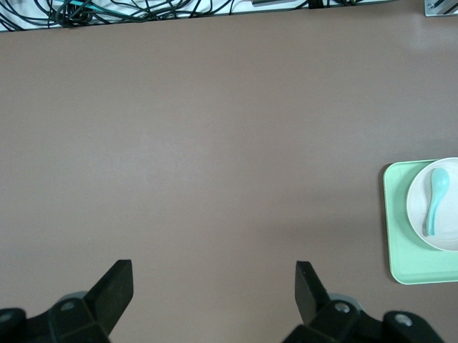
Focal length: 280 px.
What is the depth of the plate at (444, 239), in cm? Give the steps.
Actual span ≈ 17.8 cm
Opposite edges: (432, 163), (432, 246)
Apparent span = 246 - 163 = 83 px
Distance from the camera = focal length · actual span / apparent span = 280 · 17.8 / 83 = 60.0 cm
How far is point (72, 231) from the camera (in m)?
0.617
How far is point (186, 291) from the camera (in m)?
0.610
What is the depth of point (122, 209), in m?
0.614
